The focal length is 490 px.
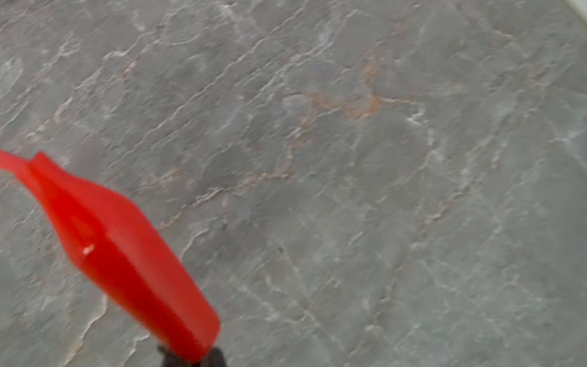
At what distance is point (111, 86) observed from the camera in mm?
230

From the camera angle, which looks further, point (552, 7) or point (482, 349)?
point (552, 7)

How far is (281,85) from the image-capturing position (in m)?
0.235

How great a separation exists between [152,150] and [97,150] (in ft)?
0.091

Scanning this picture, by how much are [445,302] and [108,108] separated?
167mm

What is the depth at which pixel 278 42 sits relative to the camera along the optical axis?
9.36 inches

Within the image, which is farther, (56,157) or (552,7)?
(552,7)

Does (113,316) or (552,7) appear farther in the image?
(552,7)

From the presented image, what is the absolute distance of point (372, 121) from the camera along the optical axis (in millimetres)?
235

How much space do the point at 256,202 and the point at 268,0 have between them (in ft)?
0.310

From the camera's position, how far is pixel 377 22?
0.242m

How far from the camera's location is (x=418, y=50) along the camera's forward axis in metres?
0.241

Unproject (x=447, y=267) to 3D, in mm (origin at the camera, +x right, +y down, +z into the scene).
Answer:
(60, 30, 229)

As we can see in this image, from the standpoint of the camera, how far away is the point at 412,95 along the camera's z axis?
238mm

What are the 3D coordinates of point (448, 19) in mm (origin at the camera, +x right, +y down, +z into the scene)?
(71, -74, 244)

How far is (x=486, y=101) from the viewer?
0.239 metres

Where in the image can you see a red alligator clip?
(121, 253)

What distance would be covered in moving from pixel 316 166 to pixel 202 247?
61 mm
